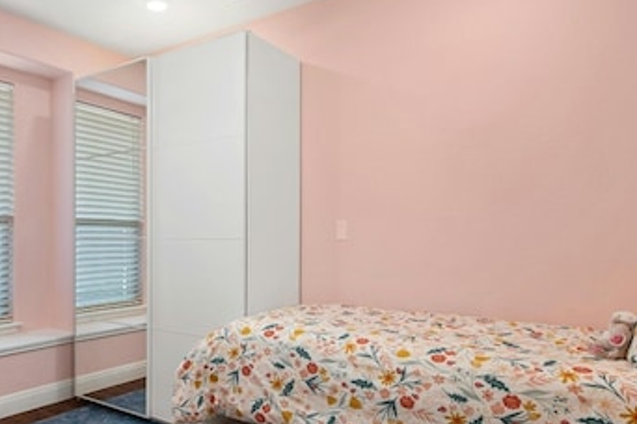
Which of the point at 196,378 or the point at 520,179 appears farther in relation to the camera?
the point at 520,179

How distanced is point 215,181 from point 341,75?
1050 millimetres

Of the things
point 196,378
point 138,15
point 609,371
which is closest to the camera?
point 609,371

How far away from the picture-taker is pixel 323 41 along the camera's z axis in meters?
3.36

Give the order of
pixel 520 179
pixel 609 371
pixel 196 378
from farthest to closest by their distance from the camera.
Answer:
pixel 520 179 > pixel 196 378 > pixel 609 371

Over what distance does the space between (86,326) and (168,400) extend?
3.20 ft

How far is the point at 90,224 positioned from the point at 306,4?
2109 mm

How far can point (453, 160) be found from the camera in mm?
2942

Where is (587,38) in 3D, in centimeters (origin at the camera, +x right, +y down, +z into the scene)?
(120, -80, 271)

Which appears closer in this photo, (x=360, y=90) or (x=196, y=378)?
(x=196, y=378)

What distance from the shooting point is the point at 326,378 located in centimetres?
207

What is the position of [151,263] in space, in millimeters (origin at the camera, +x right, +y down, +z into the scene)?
(-1084, 330, 3130)

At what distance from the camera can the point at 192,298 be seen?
2.97 m

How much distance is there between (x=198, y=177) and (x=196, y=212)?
0.21 metres

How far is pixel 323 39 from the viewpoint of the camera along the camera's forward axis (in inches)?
132

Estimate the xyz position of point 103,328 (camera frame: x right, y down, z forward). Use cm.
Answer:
(-159, 86, 348)

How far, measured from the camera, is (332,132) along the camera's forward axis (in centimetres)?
329

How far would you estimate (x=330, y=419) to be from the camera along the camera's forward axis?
204 centimetres

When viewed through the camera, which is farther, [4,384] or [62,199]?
[62,199]

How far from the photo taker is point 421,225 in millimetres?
2999

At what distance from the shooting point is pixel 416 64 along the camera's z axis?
308 centimetres

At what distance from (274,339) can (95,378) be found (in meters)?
2.01

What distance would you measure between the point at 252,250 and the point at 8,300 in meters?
2.04
